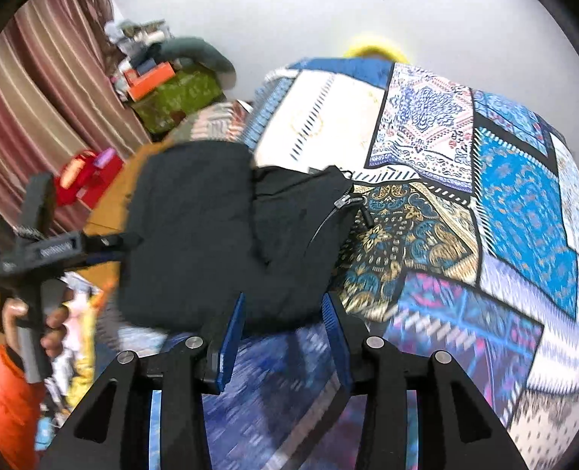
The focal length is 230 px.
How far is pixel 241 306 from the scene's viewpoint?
10.2 cm

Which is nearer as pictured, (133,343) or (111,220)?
(133,343)

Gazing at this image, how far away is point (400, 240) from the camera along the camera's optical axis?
172mm

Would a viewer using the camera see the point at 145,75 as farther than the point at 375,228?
Yes

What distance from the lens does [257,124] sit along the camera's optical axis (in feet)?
1.069

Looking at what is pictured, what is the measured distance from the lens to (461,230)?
0.154m

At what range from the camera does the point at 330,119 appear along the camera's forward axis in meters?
0.313

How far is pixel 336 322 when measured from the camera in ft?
0.302

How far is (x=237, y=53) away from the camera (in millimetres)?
1058

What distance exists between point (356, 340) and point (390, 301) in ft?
0.251

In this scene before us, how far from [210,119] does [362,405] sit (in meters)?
0.873

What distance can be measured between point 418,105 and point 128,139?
1.652m

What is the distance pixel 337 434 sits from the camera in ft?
0.339

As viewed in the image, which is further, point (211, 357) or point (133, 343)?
point (133, 343)

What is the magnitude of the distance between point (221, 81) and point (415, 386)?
67.43 inches

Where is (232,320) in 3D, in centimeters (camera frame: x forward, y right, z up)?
(9.0, -2.3, -3.5)

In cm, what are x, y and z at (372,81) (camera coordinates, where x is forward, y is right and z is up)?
(33.1, 14.8, 27.2)

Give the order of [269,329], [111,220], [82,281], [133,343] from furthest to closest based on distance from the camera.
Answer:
[111,220] > [82,281] > [133,343] > [269,329]

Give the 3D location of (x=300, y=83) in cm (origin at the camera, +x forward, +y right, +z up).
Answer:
(33.2, 2.0, 25.4)

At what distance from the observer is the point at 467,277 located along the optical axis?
0.133m

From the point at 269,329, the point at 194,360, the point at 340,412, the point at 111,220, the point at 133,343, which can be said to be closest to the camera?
the point at 194,360

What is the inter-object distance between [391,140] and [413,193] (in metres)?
0.119

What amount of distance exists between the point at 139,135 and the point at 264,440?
1726 millimetres
